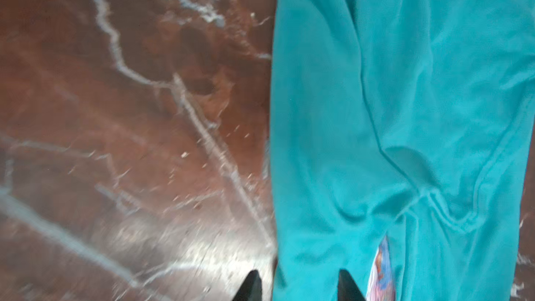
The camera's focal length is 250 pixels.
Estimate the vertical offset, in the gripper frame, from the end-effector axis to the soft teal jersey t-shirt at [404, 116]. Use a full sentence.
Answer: The up/down offset of the soft teal jersey t-shirt at [404, 116] from the tool axis, in the gripper's frame, is 3.2 cm up.
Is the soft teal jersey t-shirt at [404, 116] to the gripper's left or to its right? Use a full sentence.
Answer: To reach the soft teal jersey t-shirt at [404, 116], the hand has to go right.
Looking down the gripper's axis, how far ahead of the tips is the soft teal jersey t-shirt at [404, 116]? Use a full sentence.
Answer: Projected onto the approach axis, the distance from the fingertips to the soft teal jersey t-shirt at [404, 116] comes to 8.7 cm.
